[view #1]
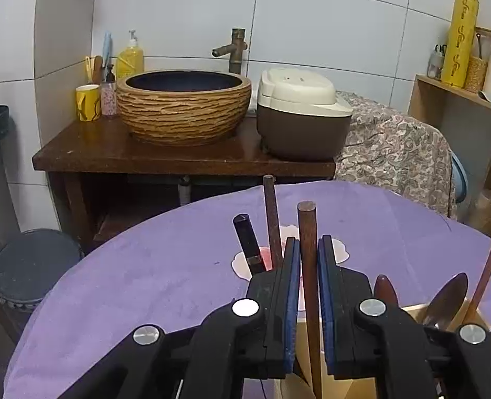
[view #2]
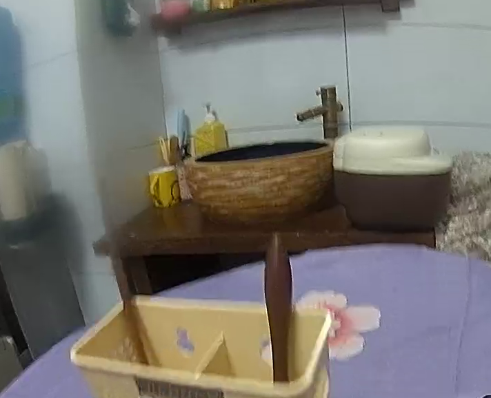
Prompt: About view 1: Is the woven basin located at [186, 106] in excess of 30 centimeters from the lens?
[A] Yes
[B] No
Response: A

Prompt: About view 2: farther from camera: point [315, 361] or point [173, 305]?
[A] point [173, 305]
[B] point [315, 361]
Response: A

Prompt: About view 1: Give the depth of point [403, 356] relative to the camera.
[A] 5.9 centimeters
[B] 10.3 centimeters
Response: A

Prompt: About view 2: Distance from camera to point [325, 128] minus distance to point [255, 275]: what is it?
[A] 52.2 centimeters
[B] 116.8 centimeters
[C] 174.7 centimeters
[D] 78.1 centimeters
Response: A

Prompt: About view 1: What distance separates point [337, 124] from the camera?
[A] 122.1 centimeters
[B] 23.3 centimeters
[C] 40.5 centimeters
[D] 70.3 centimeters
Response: D

